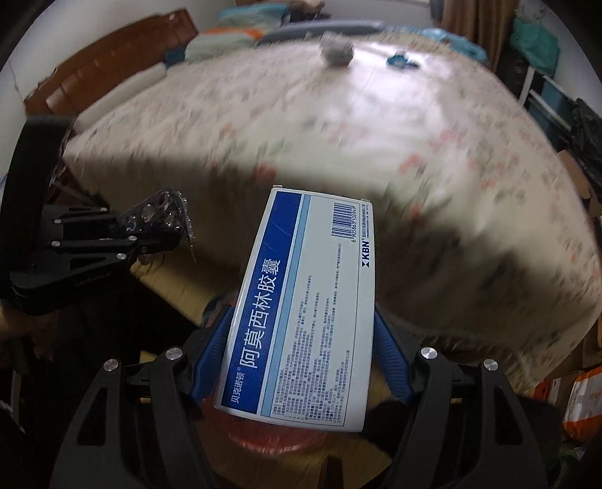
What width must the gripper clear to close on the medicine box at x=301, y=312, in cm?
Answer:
roughly 6.5 cm
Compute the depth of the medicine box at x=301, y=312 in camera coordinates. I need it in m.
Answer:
roughly 0.102 m
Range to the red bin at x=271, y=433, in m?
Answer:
roughly 0.321 m
